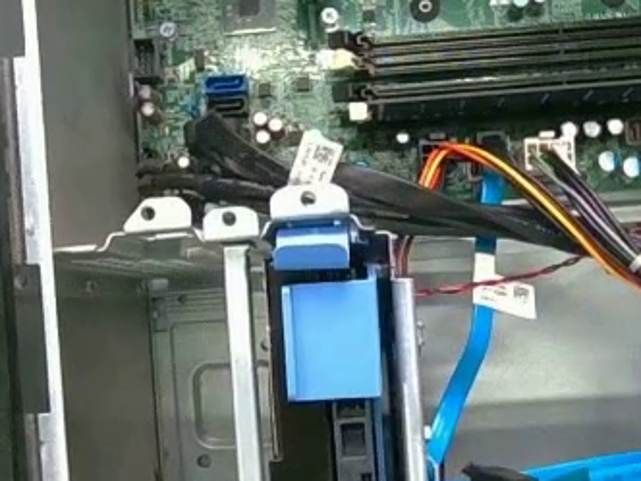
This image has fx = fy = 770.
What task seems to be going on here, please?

Someone or a robot seems to be working on the inside of an opened computer.

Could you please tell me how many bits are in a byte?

Eight bits.

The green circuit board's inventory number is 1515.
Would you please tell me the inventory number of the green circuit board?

The green circuit board's inventory number is 1515.

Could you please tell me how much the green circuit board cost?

I can't tell the circuit board's price from the photo.

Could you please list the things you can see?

Circuit board, memory slots, cables, white labels, metal brackets, blue plastic part.

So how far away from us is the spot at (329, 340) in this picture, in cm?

16.9 cm.

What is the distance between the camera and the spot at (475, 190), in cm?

Roughly 29.9 cm.

